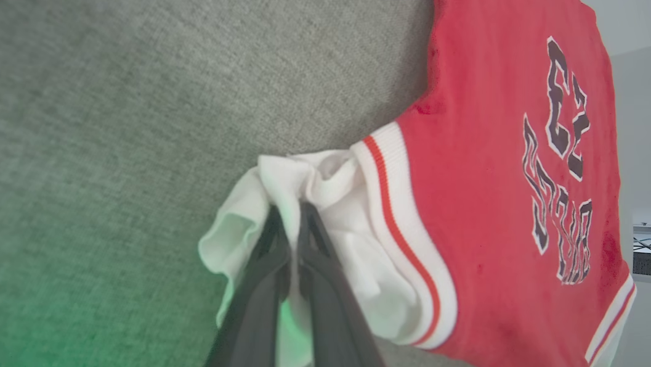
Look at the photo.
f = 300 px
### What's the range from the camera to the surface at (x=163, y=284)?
The range from the camera to the surface at (x=163, y=284) is 0.086 m.

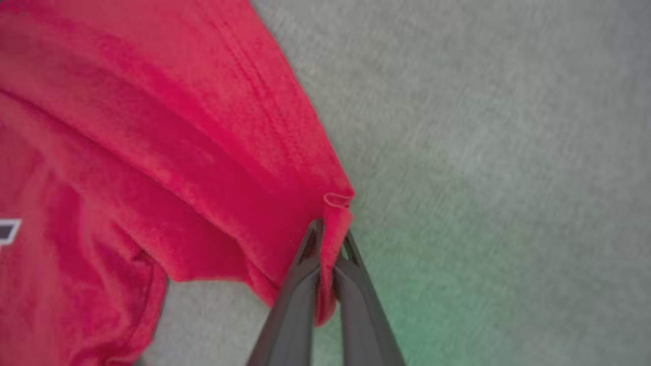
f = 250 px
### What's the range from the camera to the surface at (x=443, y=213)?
The range from the camera to the surface at (x=443, y=213) is 0.118 m.

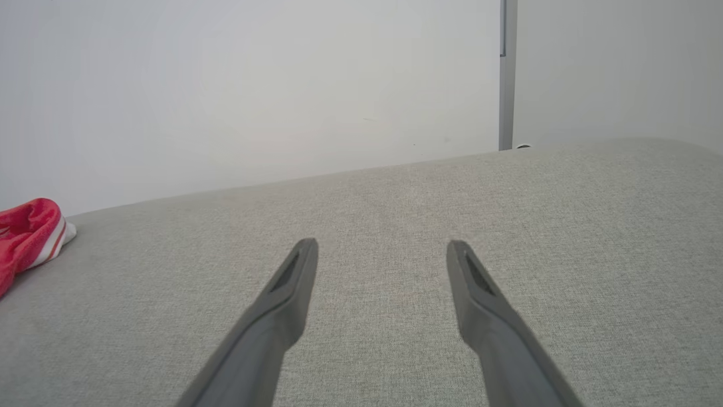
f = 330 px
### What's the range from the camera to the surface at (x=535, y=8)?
The range from the camera to the surface at (x=535, y=8) is 0.537 m.

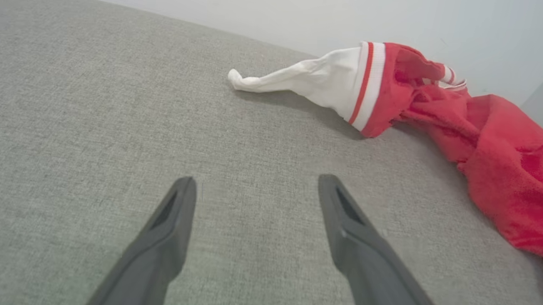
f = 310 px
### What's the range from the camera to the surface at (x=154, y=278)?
The range from the camera to the surface at (x=154, y=278) is 0.073 m.

